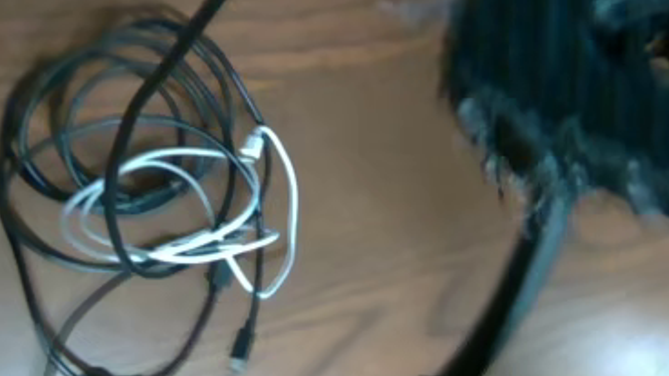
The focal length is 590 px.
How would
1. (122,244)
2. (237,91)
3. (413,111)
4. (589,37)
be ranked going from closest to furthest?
1. (589,37)
2. (122,244)
3. (237,91)
4. (413,111)

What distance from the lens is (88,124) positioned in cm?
35.9

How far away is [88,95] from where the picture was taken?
362mm

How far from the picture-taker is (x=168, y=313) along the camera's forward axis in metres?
0.37

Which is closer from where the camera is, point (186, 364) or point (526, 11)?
point (526, 11)

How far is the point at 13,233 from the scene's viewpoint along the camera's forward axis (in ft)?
1.09

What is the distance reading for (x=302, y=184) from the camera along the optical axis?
16.92 inches

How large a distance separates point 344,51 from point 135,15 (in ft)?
0.52

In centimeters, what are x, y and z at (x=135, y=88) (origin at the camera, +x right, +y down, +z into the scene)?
(-13.1, -6.5, 37.7)

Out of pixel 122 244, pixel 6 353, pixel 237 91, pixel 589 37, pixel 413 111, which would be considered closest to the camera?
pixel 589 37

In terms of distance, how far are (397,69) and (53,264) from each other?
11.63 inches

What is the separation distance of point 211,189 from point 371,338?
0.541 feet

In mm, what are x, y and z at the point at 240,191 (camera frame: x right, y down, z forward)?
(-66, 3, 406)

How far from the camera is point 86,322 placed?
34.7 cm

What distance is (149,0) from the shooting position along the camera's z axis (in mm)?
387

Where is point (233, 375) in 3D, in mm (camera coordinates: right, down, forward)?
(-68, 125, 390)

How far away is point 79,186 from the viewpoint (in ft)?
1.15

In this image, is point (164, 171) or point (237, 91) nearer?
point (164, 171)

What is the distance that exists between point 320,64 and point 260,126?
0.07 metres

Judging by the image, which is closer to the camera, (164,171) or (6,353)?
(6,353)

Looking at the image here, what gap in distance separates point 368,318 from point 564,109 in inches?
15.46

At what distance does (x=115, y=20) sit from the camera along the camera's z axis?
37.5 centimetres

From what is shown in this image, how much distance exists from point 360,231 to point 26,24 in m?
0.27
